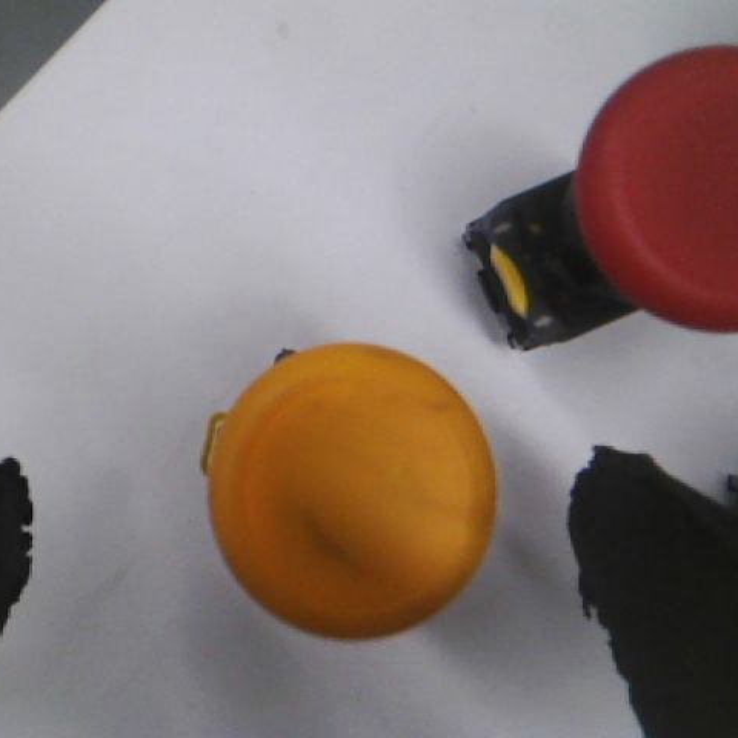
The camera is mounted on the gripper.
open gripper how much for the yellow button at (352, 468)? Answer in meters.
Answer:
About 0.038 meters.
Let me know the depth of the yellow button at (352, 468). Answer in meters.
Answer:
About 0.098 meters.
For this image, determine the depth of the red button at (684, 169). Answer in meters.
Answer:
0.101 meters.
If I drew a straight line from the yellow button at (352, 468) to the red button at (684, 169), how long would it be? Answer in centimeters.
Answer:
Straight line: 5.9 centimeters.
